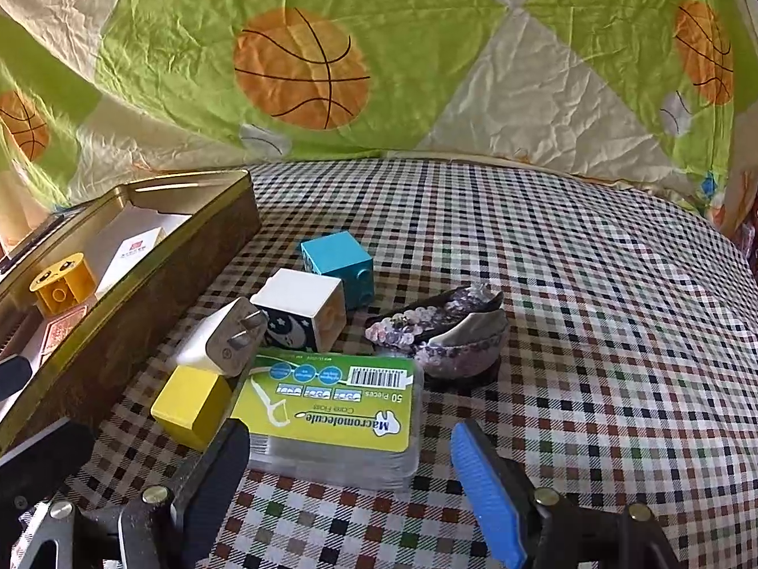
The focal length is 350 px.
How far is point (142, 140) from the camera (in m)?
0.391
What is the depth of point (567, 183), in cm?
33.0
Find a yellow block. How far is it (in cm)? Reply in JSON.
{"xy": [190, 406], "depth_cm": 13.0}
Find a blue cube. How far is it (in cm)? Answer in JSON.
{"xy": [339, 256], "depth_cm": 19.4}
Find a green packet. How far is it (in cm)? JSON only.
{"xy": [302, 396], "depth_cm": 13.5}
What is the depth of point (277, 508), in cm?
12.6
